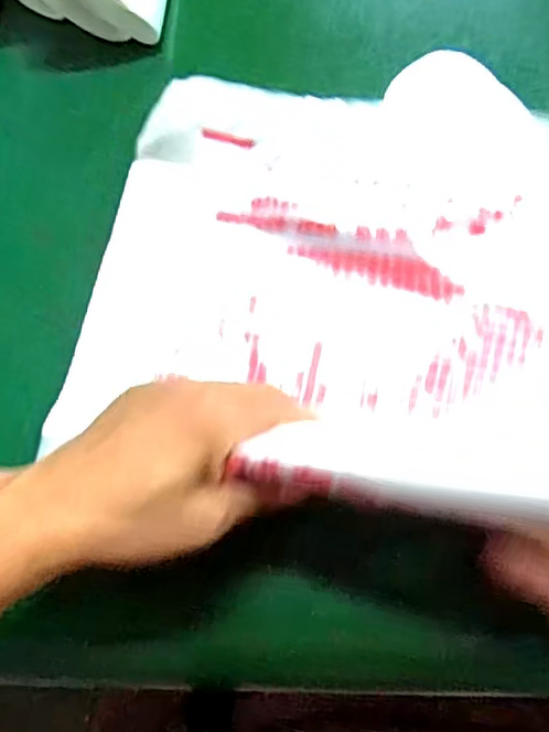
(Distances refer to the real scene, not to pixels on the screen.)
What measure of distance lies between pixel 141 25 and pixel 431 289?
9.94 inches

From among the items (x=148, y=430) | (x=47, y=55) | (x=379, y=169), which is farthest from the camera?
(x=47, y=55)

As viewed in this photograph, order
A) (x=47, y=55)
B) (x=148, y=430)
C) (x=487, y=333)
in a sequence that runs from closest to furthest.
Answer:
(x=148, y=430), (x=487, y=333), (x=47, y=55)

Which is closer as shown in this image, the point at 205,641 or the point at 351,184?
the point at 351,184

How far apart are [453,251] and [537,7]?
0.638 feet

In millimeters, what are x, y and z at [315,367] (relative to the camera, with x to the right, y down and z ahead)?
(23, 1, 356)

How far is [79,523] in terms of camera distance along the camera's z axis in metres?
0.252

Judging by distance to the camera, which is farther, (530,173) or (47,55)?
(47,55)

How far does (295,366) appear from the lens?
0.359 metres

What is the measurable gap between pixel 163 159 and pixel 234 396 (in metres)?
0.192

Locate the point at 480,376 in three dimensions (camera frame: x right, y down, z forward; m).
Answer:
(0.108, 0.005, 0.340)

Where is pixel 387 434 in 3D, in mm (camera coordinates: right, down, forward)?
(58, 35, 334)

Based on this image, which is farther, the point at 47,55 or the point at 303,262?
the point at 47,55

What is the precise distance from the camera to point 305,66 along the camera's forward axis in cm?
43.8

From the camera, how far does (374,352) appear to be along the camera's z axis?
34.9cm

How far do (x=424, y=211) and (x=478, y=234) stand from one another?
0.104ft

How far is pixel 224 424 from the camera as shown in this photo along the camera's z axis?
0.268 meters

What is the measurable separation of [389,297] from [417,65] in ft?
0.530

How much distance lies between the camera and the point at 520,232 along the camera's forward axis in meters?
0.353

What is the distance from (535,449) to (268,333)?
6.07 inches

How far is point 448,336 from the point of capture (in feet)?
1.107

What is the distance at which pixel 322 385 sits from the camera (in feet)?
1.155

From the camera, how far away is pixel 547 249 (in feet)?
1.157
